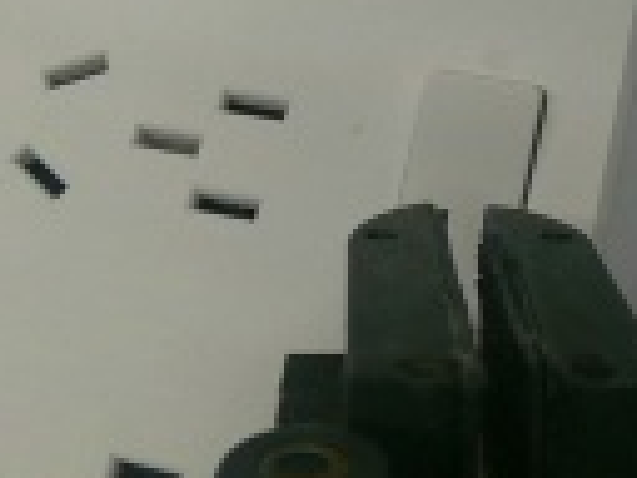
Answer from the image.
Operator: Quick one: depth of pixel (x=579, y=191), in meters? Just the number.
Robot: 0.120
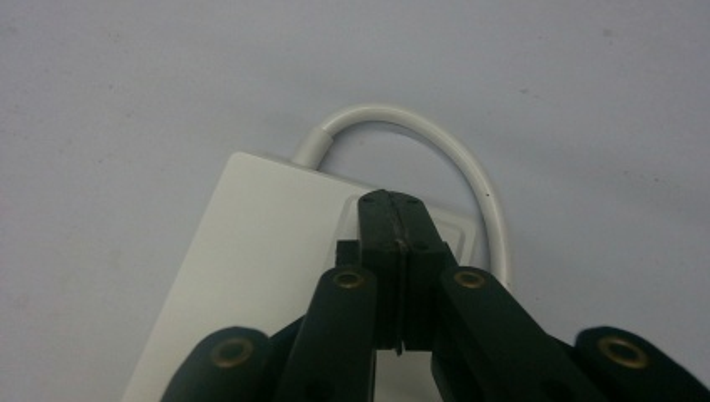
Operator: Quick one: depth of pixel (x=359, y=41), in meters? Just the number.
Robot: 0.161
